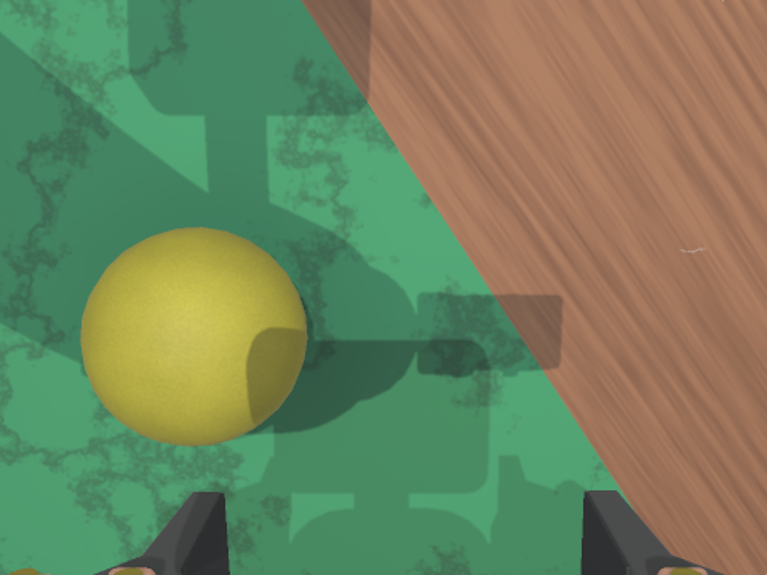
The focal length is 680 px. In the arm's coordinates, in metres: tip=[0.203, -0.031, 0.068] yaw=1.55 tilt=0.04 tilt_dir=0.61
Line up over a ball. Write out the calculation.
Ball: pixel (194, 337)
Going straight down, the gripper lands at: (393, 344)
Gap right in the image: about -0.052 m
Gap up in the image: about 0.023 m
Image right, in the arm's axes = (cos(yaw), sin(yaw)) = (cos(1.55), sin(1.55)) = (0.021, 1.000)
Image up, in the arm's axes = (-sin(yaw), cos(yaw)) = (-1.000, 0.021)
Move = gap right * image right + gap up * image up = -0.052 * (0.021, 1.000) + 0.023 * (-1.000, 0.021) = (-0.024, -0.052) m
Goal = tip + move = (0.203, -0.031) + (-0.024, -0.052) = (0.179, -0.083) m
Length of the move = sqrt((-0.024)^2 + (-0.052)^2) = 0.057 m
Lined up already (within 0.02 m)? 0.057 >= 0.02, so no
